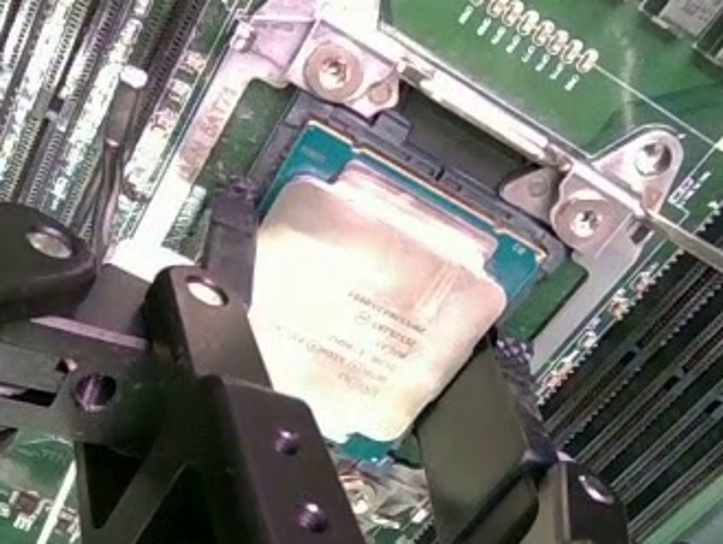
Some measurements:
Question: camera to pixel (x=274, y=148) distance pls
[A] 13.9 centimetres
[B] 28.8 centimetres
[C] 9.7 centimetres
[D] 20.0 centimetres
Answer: A

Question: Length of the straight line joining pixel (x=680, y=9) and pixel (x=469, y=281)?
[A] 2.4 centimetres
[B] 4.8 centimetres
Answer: B

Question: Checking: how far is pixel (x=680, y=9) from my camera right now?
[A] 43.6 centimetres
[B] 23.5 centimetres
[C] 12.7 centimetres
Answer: C

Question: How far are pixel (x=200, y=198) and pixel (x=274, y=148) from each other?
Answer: 1.6 centimetres

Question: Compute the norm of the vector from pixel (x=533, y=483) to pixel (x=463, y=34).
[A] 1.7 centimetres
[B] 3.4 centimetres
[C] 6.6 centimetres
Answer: C

